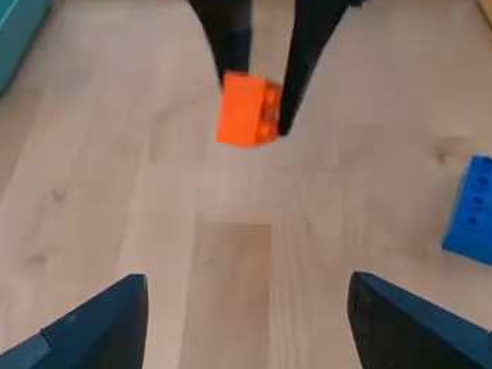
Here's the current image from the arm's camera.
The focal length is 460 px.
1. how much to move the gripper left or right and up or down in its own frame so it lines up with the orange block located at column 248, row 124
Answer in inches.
Move the gripper 0.3 in right and 1.0 in up.
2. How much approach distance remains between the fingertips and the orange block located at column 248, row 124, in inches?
Something like 4.3 in.
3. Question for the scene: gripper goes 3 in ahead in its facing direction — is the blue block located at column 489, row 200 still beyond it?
Yes
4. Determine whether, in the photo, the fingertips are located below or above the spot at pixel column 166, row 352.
The fingertips appear above the spot at pixel column 166, row 352 in the photo.
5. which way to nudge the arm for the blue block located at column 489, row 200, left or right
Confirmed: right.
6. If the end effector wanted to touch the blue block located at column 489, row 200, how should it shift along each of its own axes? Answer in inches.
In the end effector's frame, the offset from the fingertips to the blue block located at column 489, row 200 is 6.1 in right, 0.9 in down and 6.3 in forward.
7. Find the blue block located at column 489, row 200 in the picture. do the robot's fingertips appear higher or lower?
The robot's fingertips are lower in the picture.
